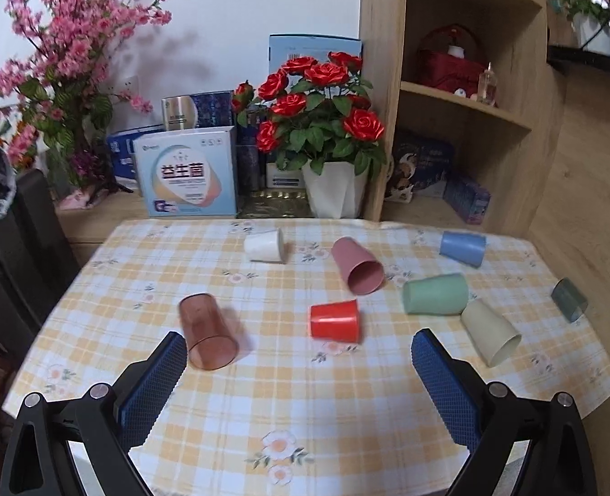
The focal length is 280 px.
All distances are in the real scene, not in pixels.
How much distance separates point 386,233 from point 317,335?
353mm

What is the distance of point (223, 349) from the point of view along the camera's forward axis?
1.079ft

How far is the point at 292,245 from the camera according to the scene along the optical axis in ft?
1.95

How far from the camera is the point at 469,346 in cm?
38.5

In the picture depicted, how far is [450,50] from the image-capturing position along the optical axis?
1.984 ft

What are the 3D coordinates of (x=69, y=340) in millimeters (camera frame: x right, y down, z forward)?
(-402, 157, 331)

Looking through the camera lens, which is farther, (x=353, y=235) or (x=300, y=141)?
(x=353, y=235)

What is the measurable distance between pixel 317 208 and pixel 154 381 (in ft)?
2.08

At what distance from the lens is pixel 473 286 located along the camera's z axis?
1.675ft

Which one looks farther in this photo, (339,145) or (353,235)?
(353,235)

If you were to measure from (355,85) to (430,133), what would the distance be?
1.763ft

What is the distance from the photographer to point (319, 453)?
10.09 inches

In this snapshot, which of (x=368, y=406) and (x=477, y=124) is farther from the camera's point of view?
(x=477, y=124)

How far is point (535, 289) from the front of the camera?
0.50 meters

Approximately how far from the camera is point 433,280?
430mm

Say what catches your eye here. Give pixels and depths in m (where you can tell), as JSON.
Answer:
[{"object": "checked tablecloth", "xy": [300, 386], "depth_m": 0.332}, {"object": "black chair", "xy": [14, 246]}, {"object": "green cup", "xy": [435, 294], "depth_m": 0.414}, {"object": "blue cup", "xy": [463, 248], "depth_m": 0.550}, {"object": "red cup", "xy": [334, 320], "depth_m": 0.367}, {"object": "pink cup", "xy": [358, 265]}]

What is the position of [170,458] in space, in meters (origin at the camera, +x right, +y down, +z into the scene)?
(-0.154, 0.245, 0.227)

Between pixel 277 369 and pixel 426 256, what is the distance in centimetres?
41.7
